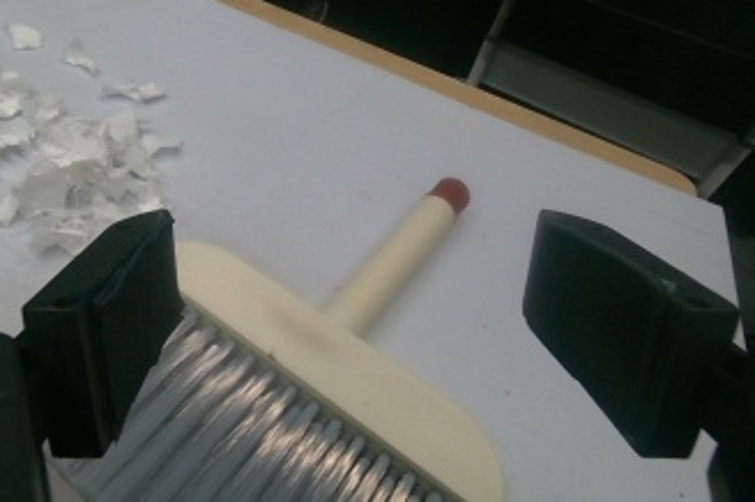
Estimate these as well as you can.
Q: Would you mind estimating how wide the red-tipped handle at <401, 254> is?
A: 22 mm.
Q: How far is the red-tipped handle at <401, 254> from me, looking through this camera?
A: 262 mm.
